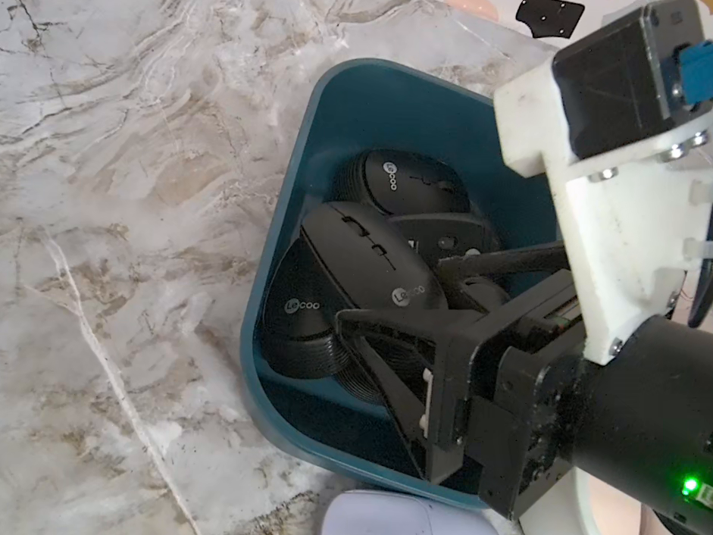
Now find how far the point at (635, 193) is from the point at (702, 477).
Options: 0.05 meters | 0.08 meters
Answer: 0.08 meters
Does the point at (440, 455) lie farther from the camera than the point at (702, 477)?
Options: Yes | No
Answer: Yes
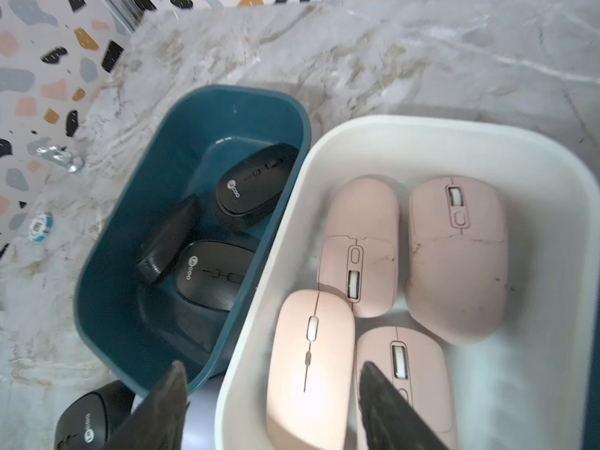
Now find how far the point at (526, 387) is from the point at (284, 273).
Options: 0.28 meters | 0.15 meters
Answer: 0.15 meters
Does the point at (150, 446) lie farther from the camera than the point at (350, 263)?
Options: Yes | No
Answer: No
